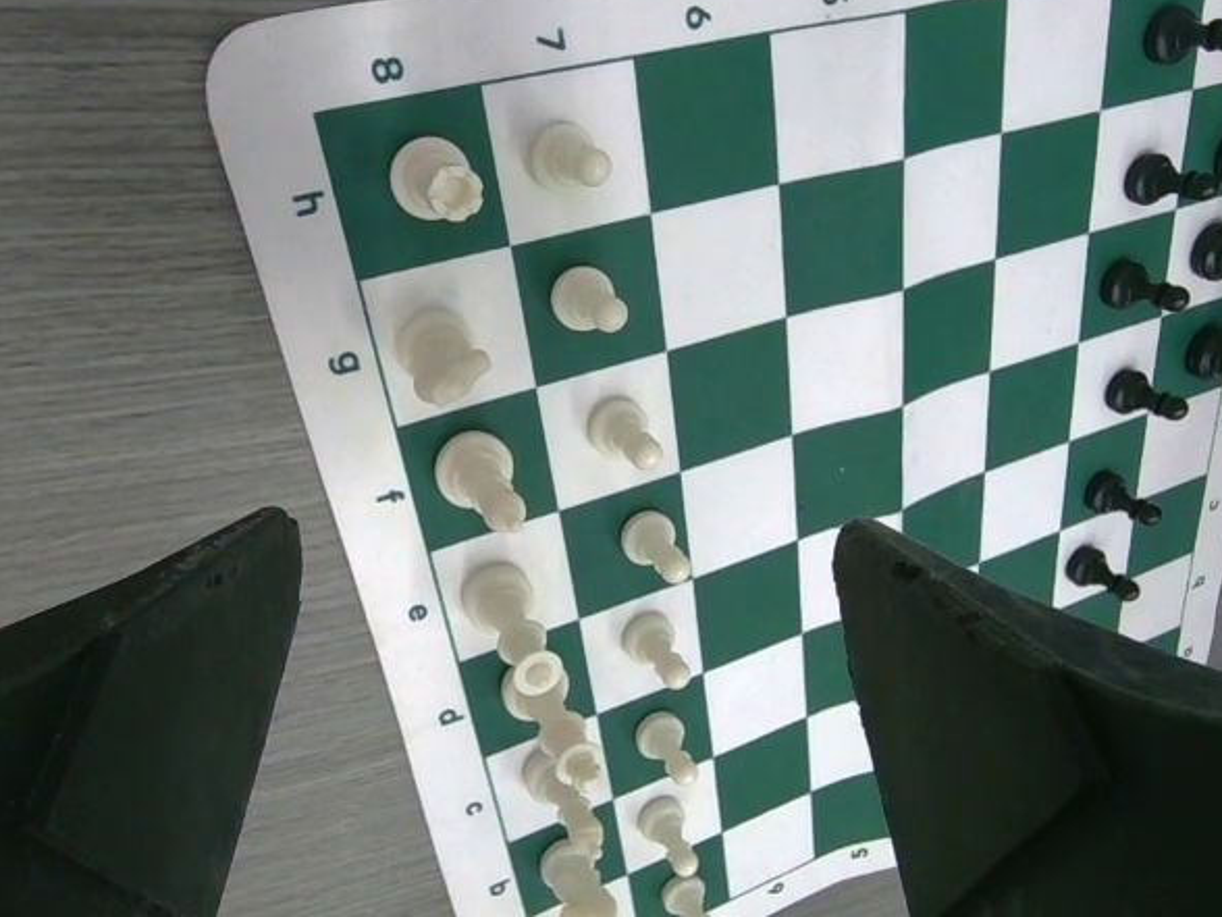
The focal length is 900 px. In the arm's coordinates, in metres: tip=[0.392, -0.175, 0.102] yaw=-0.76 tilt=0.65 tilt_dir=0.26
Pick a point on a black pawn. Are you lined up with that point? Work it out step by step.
Black pawn: pixel (1133, 396)
Spot straight below the gripper: (445, 394)
Error right in the image ≈ 0.239 m
Error up in the image ≈ -0.025 m
Image right, in the arm's axes = (cos(yaw), sin(yaw)) = (cos(-0.76), sin(-0.76)) = (0.725, -0.689)
Image up, in the arm's axes = (-sin(yaw), cos(yaw)) = (0.689, 0.725)
Move = error right * image right + error up * image up = 0.239 * (0.725, -0.689) + (-0.025) * (0.689, 0.725) = (0.156, -0.183) m
Target = tip + move = (0.392, -0.175) + (0.156, -0.183) = (0.548, -0.358) m
Distance to move = sqrt(0.156^2 + (-0.183)^2) = 0.240 m
Lined up (within 0.02 m)? 0.240 >= 0.02, so no
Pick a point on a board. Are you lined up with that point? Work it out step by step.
Board: pixel (869, 100)
Spot straight below the gripper: (445, 394)
Error right in the image ≈ 0.115 m
Error up in the image ≈ 0.069 m
Image right, in the arm's axes = (cos(yaw), sin(yaw)) = (cos(-0.76), sin(-0.76)) = (0.725, -0.689)
Image up, in the arm's axes = (-sin(yaw), cos(yaw)) = (0.689, 0.725)
Move = error right * image right + error up * image up = 0.115 * (0.725, -0.689) + 0.069 * (0.689, 0.725) = (0.131, -0.029) m
Target = tip + move = (0.392, -0.175) + (0.131, -0.029) = (0.523, -0.204) m
Distance to move = sqrt(0.131^2 + (-0.029)^2) = 0.134 m
Lined up (within 0.02 m)? 0.134 >= 0.02, so no
